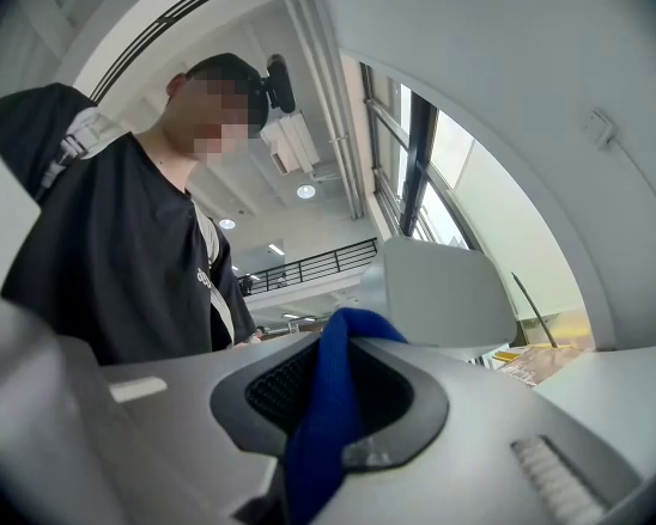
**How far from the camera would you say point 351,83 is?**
Point 351,83 sits about 2094 millimetres away.

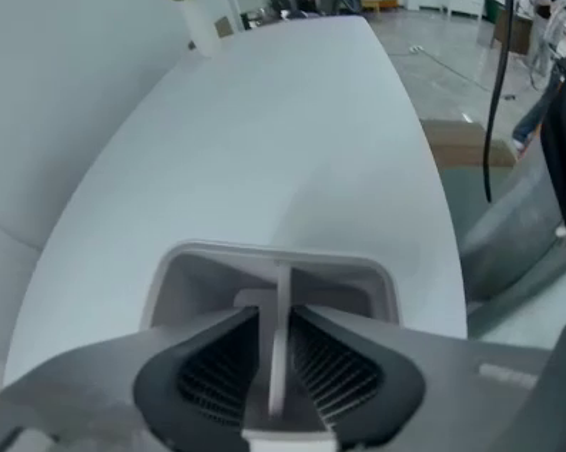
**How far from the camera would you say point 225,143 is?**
Point 225,143 sits about 292 millimetres away.

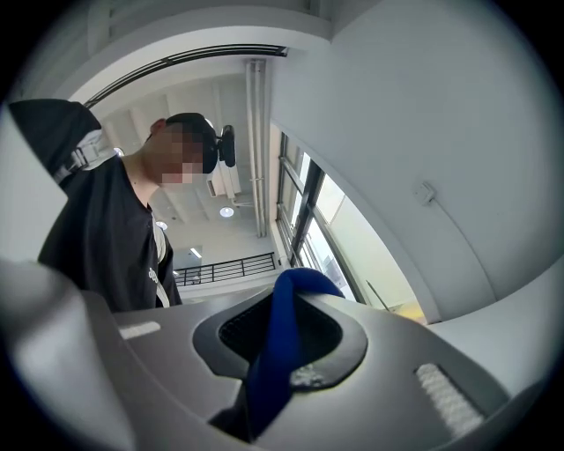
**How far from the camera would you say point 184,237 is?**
Point 184,237 sits about 4679 millimetres away.

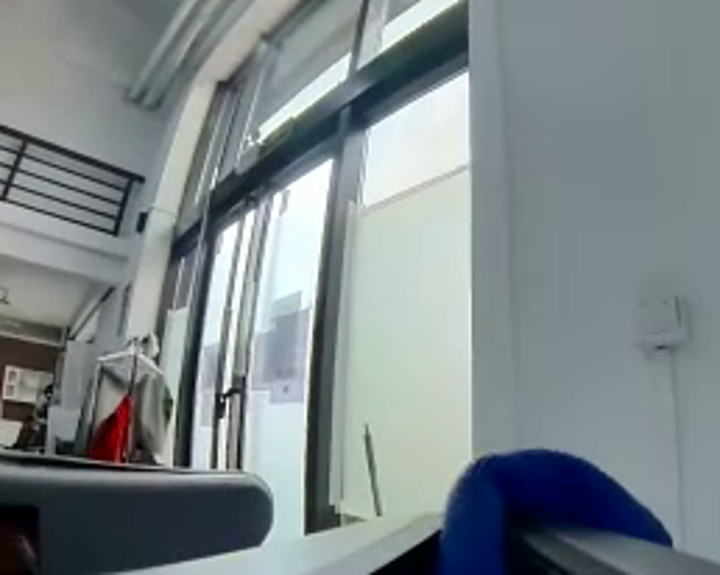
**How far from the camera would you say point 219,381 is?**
Point 219,381 sits about 2337 millimetres away.

